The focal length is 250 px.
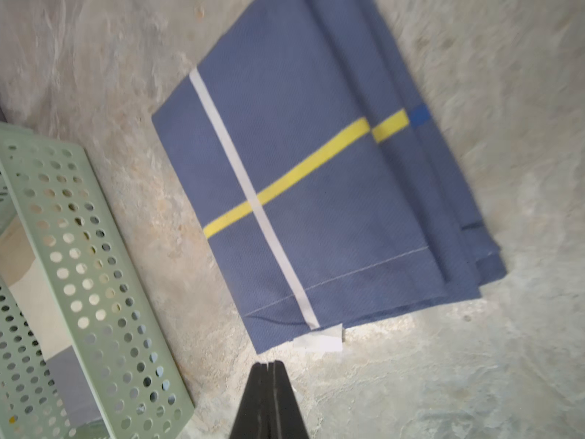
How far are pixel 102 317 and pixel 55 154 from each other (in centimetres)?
16.5

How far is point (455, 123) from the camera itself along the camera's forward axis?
0.157 m

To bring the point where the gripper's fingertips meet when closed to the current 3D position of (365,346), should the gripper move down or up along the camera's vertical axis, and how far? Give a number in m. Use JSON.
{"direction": "down", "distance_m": 0.036}

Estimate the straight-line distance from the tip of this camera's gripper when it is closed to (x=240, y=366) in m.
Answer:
0.162

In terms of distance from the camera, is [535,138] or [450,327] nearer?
[535,138]

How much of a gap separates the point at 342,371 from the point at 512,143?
0.178m

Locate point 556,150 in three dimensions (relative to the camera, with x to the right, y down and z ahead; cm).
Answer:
(13.7, -3.3, 14.5)

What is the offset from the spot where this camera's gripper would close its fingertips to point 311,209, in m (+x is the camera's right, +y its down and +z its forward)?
(0.022, -0.061, 0.089)

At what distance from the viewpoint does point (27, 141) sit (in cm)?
21.6

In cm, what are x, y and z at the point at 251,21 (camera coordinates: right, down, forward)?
(-3.0, -13.2, 17.8)

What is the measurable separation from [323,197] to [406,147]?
0.058m

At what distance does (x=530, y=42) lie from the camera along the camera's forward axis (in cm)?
14.4

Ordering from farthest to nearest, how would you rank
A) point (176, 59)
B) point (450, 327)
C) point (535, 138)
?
point (176, 59), point (450, 327), point (535, 138)

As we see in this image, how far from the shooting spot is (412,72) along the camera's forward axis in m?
0.161

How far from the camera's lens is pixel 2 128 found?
202 mm

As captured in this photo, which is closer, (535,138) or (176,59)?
(535,138)

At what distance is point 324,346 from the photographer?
200 millimetres

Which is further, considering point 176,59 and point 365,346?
point 176,59

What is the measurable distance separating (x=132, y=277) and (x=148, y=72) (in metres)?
0.196

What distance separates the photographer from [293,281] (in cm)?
19.0

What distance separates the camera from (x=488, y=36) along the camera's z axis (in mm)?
148

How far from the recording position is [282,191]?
0.609 ft

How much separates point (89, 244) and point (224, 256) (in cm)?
15.0

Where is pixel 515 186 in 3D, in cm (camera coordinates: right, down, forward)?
(12.4, -1.7, 15.2)

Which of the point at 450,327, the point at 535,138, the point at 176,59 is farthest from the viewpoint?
the point at 176,59

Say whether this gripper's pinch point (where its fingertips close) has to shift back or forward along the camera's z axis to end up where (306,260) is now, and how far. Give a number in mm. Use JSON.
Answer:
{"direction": "forward", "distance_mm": 93}

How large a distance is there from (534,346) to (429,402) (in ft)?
0.235
